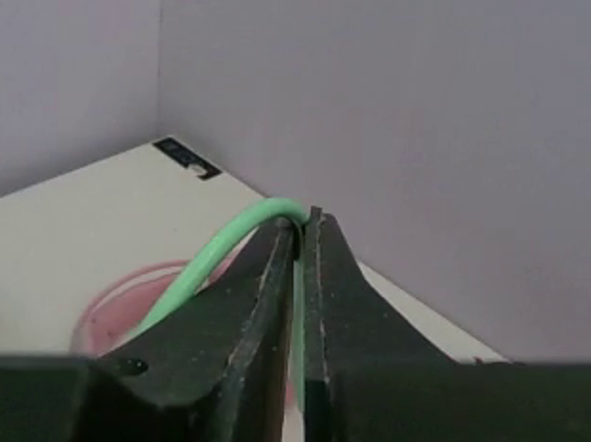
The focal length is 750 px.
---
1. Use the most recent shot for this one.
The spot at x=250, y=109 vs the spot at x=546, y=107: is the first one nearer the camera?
No.
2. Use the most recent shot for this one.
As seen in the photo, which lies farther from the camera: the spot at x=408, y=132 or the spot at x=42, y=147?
The spot at x=42, y=147.
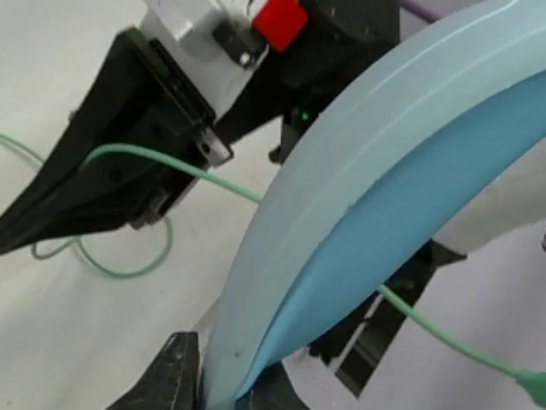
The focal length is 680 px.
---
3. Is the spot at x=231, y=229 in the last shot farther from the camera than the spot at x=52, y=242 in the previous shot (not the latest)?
No.
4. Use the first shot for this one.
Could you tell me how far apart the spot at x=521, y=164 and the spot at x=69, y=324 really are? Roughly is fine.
46 centimetres.
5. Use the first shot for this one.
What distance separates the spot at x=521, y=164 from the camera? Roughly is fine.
68 centimetres.
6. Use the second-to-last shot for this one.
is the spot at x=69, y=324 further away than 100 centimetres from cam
No.
